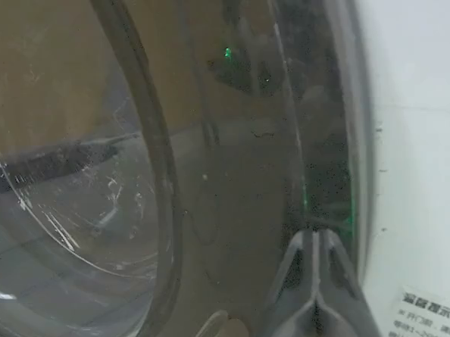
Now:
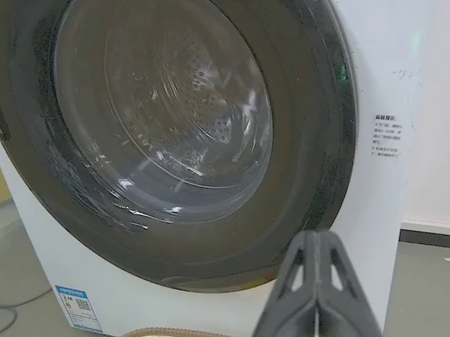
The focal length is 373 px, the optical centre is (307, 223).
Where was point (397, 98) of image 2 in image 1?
out of view
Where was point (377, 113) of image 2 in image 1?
[410, 289]
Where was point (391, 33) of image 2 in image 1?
out of view
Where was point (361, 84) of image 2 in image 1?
[386, 213]
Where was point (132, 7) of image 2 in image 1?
out of view
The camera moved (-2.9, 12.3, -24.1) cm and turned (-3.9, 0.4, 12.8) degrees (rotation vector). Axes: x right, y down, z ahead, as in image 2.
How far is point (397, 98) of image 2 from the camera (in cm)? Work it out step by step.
Match in image 1: out of view, so can't triangulate
Estimated depth ~ 38.0 cm
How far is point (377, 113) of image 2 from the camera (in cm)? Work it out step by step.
Match in image 1: (410, 289)
Lens distortion: small
Without the rotation = (410, 289) rotated by (3.9, -0.4, -12.8) degrees = (416, 239)
Shift in y = 239 - 113 = 126 px
Pixels from centre = 239 - 223 = 16 px
Depth = (focal length * move down - pixels from centre * move ahead) / shift = (373 * 12.3 - 16 * (-24.1)) / 126 = (4587.9 - (-385.6)) / 126 = 4973.5 / 126 = 39.5 cm
